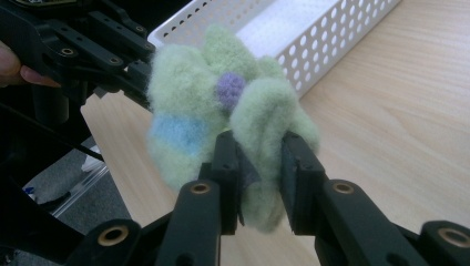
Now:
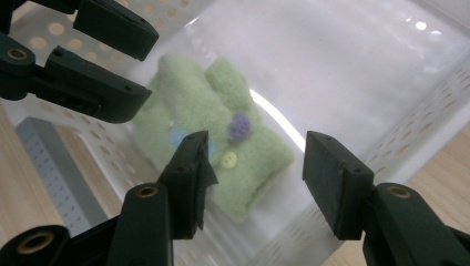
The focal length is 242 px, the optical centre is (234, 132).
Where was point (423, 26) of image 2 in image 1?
out of view
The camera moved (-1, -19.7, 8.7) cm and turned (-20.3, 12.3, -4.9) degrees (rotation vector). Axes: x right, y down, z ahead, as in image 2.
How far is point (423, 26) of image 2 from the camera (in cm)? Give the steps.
Same point in image 1: out of view, so can't triangulate
Depth by eye ≈ 19.4 cm
